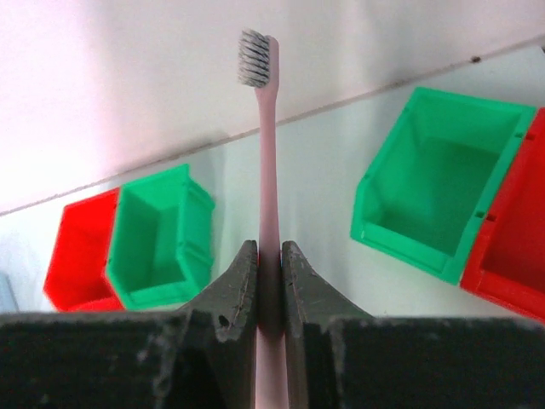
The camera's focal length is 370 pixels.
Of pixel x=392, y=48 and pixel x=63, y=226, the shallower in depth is pixel x=392, y=48.
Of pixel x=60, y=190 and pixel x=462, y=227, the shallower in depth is pixel x=462, y=227.
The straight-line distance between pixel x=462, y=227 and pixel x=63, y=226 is 557 mm.
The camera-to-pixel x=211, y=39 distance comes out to 471 mm.
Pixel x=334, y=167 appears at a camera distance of 496 mm.
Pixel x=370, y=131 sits 497 mm from the camera.
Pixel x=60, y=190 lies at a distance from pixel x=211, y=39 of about 493 mm.
